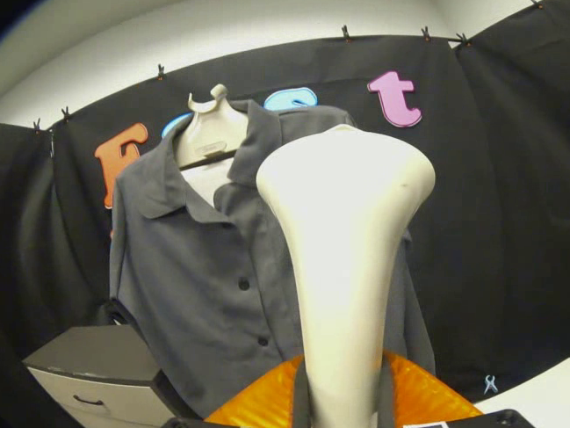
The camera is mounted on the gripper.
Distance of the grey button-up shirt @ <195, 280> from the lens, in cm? approximately 39.8 cm
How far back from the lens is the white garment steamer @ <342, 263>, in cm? approximately 11.6 cm
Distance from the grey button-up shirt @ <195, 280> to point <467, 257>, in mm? approximately 1035 mm
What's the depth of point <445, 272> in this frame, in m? approximately 0.984 m
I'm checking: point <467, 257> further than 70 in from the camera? nope
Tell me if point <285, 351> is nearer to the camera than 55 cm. yep
